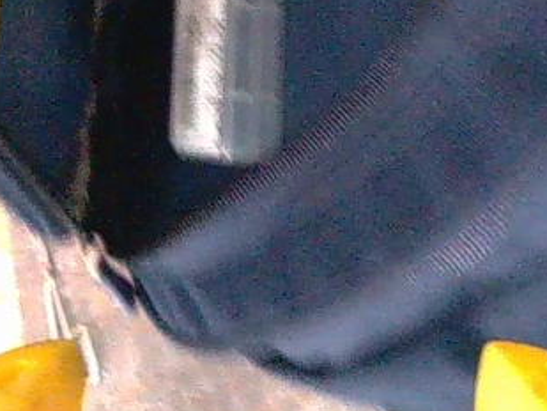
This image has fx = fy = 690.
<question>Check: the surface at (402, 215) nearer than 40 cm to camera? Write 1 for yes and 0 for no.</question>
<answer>1</answer>
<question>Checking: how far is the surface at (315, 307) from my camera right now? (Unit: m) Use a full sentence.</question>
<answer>Seen from the camera, the surface at (315, 307) lies at a depth of 0.206 m.</answer>
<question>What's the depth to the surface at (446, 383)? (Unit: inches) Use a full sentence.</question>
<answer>The depth of the surface at (446, 383) is 8.1 in.</answer>
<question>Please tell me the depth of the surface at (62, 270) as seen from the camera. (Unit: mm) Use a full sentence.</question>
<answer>Measured from the camera, the surface at (62, 270) is 601 mm away.</answer>
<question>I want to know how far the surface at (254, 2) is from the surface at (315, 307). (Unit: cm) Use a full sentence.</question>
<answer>The real-world distance between the surface at (254, 2) and the surface at (315, 307) is approximately 9.2 cm.</answer>
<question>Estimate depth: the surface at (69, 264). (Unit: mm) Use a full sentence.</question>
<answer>The depth of the surface at (69, 264) is 588 mm.</answer>
